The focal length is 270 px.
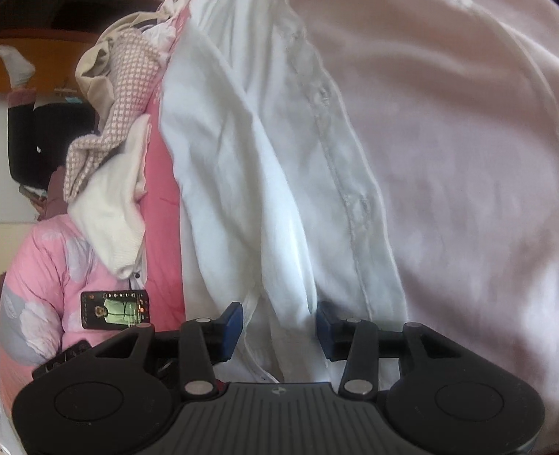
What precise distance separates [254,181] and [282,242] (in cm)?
5.1

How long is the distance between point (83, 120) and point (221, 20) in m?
0.833

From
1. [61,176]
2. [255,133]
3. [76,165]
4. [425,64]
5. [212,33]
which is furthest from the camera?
[61,176]

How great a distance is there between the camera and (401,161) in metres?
0.113

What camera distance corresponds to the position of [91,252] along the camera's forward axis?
46.9cm

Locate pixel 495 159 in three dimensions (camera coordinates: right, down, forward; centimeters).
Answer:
(8.4, -2.8, 8.0)

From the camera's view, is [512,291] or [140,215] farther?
[140,215]

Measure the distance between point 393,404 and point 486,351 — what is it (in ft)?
0.220

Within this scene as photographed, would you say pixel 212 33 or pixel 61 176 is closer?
pixel 212 33

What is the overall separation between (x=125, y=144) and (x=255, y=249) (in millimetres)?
411

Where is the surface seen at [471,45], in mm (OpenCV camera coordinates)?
(81, -79, 75)

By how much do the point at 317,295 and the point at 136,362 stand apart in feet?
0.303

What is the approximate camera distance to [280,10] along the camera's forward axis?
169 mm

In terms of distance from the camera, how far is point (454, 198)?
0.309 feet

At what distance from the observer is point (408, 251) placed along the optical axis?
110 millimetres

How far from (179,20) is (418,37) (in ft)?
1.764

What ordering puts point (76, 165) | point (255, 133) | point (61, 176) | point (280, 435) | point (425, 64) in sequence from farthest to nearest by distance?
1. point (61, 176)
2. point (76, 165)
3. point (255, 133)
4. point (425, 64)
5. point (280, 435)

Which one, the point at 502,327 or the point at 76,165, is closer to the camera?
the point at 502,327

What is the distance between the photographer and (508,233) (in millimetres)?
76

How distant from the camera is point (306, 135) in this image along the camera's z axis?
0.534ft

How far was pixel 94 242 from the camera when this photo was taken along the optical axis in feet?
1.351

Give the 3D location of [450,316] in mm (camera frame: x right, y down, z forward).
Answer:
(71, 36, 92)

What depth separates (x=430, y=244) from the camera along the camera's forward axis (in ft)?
0.335
